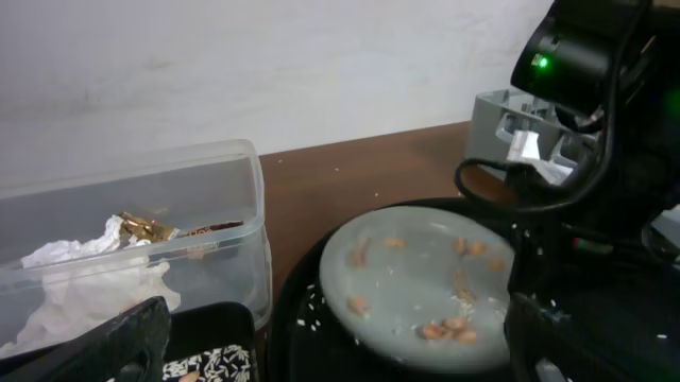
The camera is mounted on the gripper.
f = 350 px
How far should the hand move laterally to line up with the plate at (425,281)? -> 7.9 centimeters right
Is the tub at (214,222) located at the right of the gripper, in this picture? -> Nope
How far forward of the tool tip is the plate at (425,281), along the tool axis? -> About 18.0 centimeters
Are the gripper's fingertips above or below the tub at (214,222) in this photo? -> Below
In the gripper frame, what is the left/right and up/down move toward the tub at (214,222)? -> 15.9 centimeters left / 15.2 centimeters down
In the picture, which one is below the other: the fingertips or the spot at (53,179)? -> The fingertips
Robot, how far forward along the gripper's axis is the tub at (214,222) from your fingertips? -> About 29.9 centimeters
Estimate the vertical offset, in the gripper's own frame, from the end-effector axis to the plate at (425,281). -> 14.3 centimeters down
